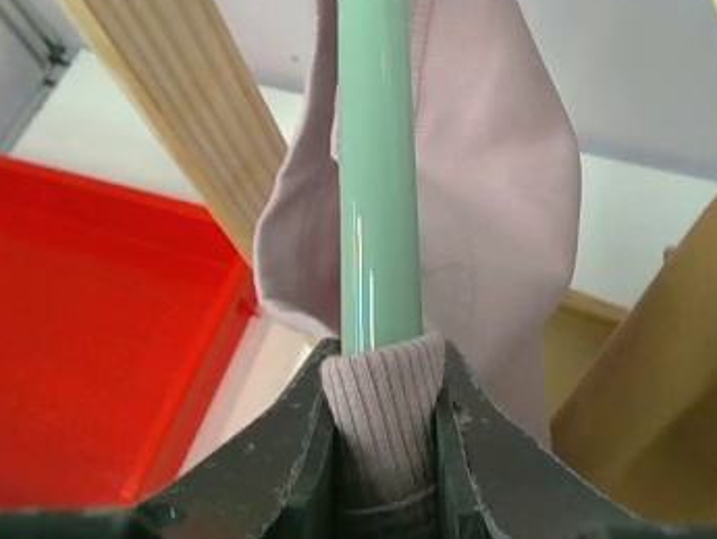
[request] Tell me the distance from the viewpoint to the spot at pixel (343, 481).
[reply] The depth of the spot at pixel (343, 481) is 10.5 centimeters.
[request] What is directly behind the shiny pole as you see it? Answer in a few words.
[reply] the pale pinkish fabric
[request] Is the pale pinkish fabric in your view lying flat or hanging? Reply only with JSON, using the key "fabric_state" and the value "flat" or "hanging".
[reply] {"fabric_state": "hanging"}
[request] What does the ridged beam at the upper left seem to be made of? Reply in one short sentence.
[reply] It seems to be made of pale wood.
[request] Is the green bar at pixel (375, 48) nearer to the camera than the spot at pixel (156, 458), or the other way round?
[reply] For the spot at pixel (156, 458) versus the green bar at pixel (375, 48), closer to the camera is the green bar at pixel (375, 48).
